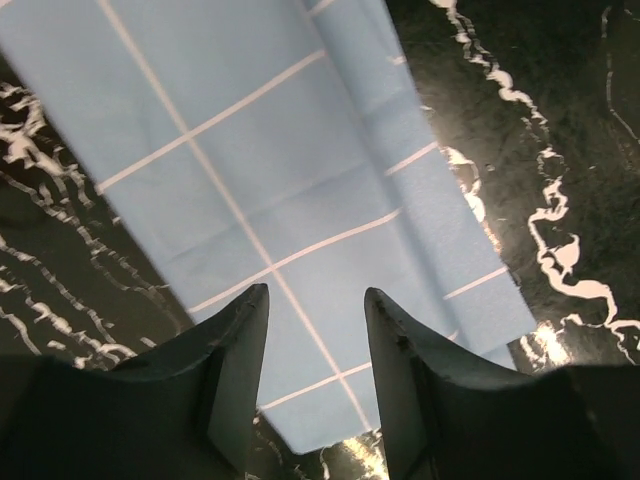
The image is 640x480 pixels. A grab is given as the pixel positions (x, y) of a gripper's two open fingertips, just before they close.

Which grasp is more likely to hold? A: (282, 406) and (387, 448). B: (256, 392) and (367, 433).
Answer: B

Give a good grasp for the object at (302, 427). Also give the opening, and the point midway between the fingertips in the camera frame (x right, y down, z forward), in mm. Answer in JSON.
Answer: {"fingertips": [[254, 413], [382, 406]], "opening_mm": 88, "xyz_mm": [-3, 114, 265]}

